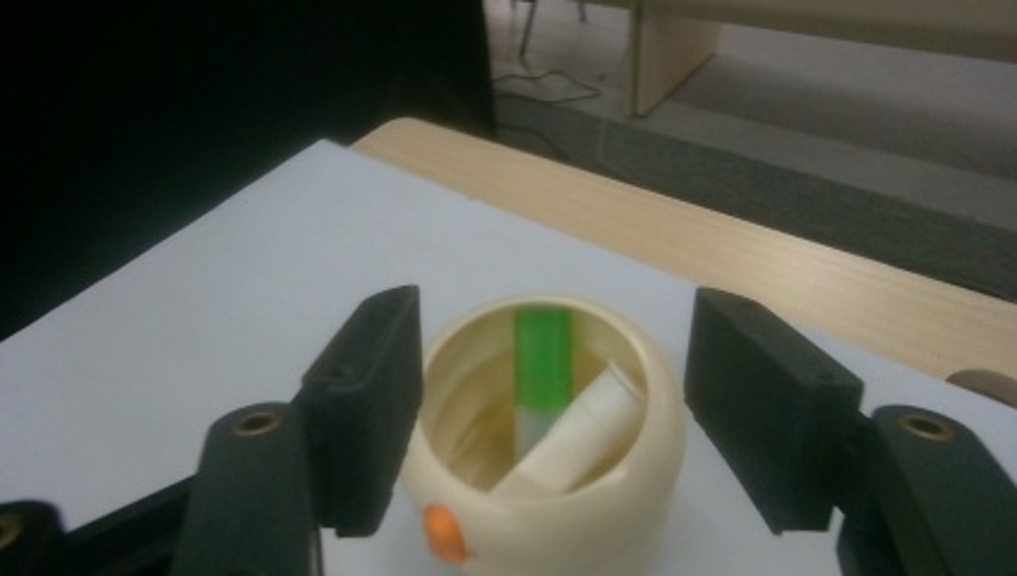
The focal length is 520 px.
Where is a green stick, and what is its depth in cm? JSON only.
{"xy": [543, 361], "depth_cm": 20.3}
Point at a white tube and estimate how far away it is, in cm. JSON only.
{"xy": [574, 442], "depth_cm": 18.4}
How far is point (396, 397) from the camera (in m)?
0.083
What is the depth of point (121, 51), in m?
0.673
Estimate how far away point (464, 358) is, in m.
0.205
